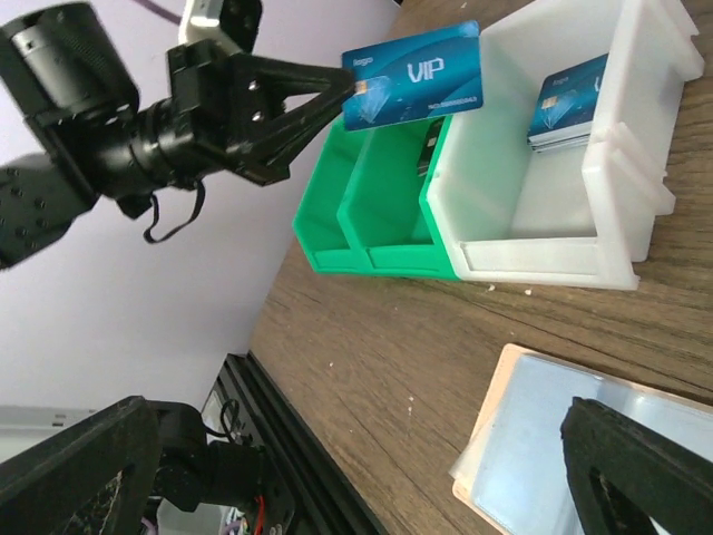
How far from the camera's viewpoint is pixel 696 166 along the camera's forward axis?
239 mm

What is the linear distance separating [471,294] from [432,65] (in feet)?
0.564

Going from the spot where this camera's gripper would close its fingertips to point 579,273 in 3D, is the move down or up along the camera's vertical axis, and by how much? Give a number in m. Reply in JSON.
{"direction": "up", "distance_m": 0.031}

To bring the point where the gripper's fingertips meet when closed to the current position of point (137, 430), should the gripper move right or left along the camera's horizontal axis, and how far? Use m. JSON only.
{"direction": "left", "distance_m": 0.045}

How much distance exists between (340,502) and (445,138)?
31.0 cm

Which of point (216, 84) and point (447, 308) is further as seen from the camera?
point (447, 308)

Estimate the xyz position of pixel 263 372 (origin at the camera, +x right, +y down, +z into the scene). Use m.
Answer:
(-0.131, 0.152, 0.625)

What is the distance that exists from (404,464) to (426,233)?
0.202 metres

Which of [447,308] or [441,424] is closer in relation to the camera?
[441,424]

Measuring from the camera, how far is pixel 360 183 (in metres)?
0.402

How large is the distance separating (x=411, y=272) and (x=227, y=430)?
0.362m

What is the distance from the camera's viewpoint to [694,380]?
0.664 ft

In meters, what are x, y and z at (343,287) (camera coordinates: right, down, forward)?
(-0.013, 0.023, 0.517)

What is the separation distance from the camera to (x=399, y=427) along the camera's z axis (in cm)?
35.1

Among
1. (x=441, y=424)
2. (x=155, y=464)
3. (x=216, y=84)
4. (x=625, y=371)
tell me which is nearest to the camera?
(x=155, y=464)

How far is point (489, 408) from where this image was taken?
28.1 cm

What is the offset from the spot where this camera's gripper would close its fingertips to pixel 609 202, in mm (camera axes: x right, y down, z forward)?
(119, -65, 108)

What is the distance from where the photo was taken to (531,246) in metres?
0.255

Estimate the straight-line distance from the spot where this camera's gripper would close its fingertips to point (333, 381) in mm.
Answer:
370

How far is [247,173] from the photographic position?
12.01 inches

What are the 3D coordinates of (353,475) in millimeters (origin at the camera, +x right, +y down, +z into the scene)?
(0, 179, 373)

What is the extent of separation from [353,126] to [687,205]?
196 millimetres

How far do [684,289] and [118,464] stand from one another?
0.257 m

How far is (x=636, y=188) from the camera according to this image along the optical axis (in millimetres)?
217

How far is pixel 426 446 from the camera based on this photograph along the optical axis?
32.0 cm

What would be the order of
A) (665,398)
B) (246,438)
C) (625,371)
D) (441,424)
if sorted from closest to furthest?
(665,398), (625,371), (441,424), (246,438)
